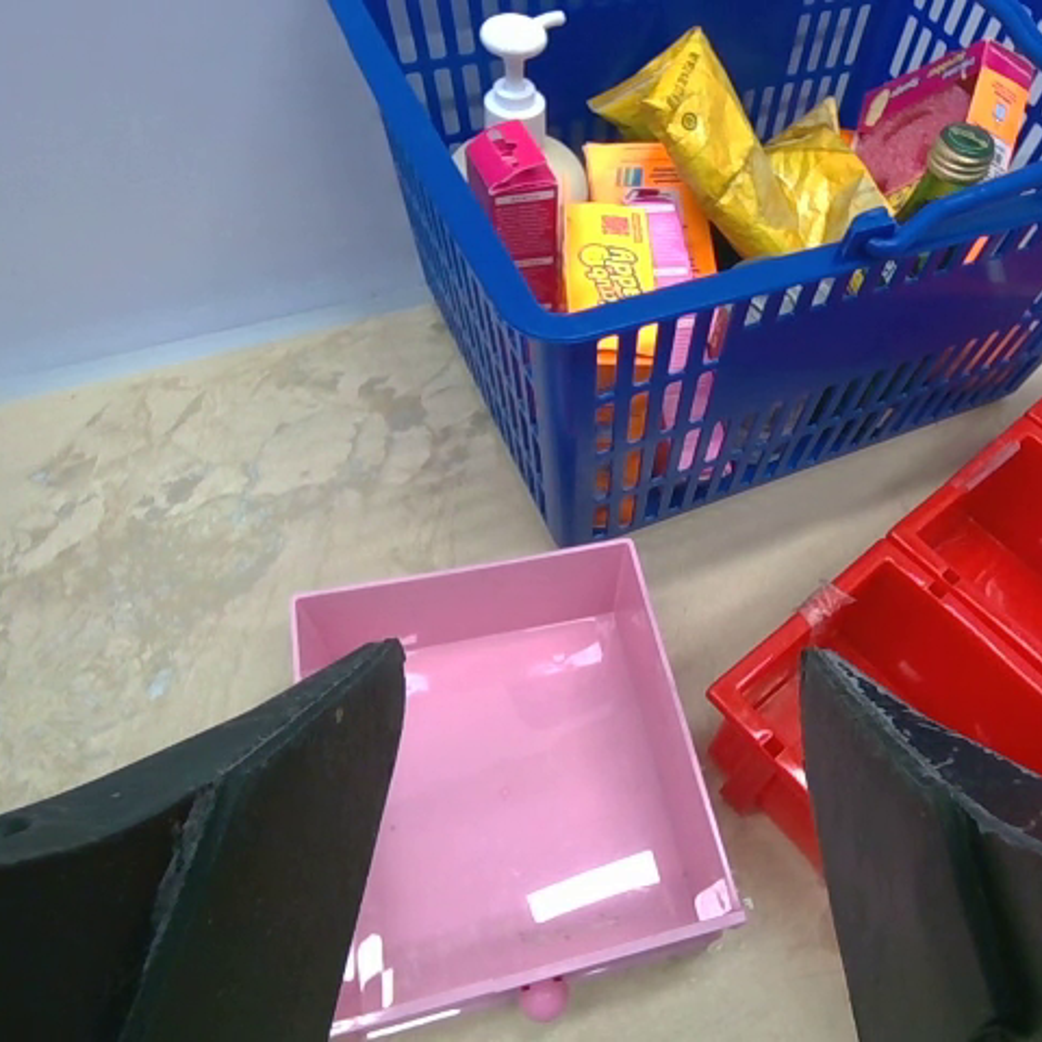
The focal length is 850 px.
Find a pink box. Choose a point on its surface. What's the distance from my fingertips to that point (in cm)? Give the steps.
Where the fingertips would meet: at (598, 667), depth ≈ 14.8 cm
Pink box: at (513, 183), depth ≈ 37.5 cm
Ahead = object depth - fingertip depth = 37.5 - 14.8 = 22.7 cm
Right of the fingertips ≈ -5.1 cm
Down from the fingertips ≈ -17.7 cm
Total distance = √(ahead² + right² + down²) = √(22.7² + (-5.1)² + (-17.7)²) = 29.2 cm
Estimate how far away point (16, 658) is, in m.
0.399
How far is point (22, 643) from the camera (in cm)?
40.3
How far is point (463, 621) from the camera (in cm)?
40.4
